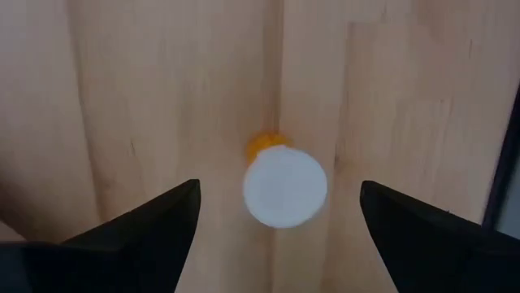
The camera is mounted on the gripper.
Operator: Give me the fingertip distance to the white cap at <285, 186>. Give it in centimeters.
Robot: Approx. 3.1 cm.
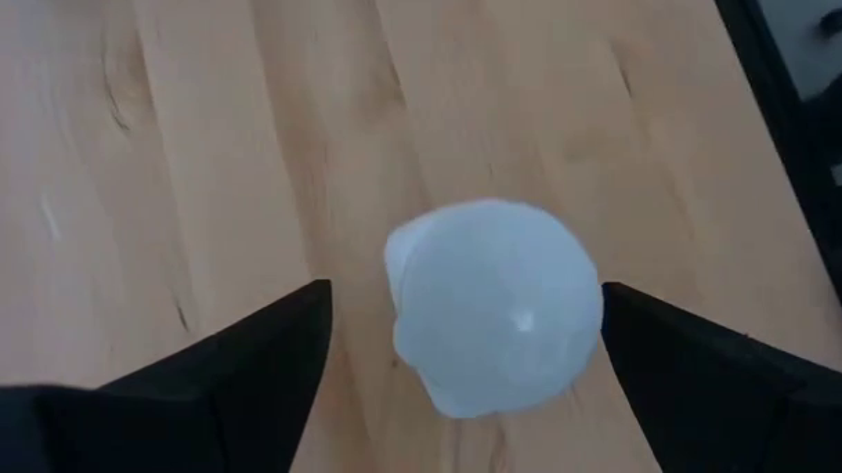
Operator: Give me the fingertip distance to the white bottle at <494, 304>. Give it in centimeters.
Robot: Approx. 2.4 cm.
